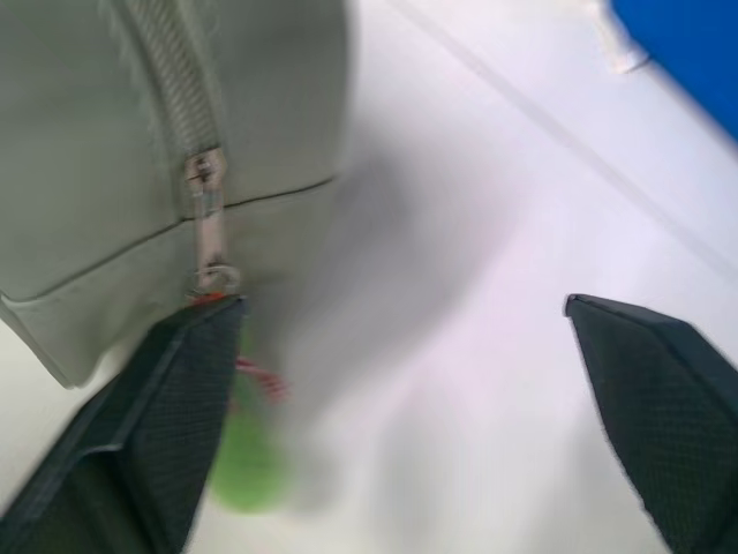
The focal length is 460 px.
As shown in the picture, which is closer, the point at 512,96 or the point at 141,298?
the point at 141,298

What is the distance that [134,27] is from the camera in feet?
0.259

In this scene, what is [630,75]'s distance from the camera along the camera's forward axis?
340 millimetres

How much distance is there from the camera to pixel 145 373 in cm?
6.4

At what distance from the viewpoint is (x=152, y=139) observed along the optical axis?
3.64 inches

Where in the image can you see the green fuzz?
(248, 463)

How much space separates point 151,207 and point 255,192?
2.8cm

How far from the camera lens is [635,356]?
7.6 cm

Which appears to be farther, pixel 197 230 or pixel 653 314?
pixel 197 230

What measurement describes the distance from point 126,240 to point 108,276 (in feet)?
0.038

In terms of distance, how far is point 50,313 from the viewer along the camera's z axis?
0.106 metres

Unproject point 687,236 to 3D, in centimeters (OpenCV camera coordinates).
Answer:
(19.9, -2.4, 27.4)

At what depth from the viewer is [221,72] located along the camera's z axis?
9.2 cm

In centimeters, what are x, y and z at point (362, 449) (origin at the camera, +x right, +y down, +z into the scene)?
(0.0, 7.0, 18.2)

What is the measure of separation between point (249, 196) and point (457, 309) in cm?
12.2

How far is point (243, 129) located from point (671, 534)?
11.1 centimetres

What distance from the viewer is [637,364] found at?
2.99 inches

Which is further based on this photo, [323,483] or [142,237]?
[323,483]
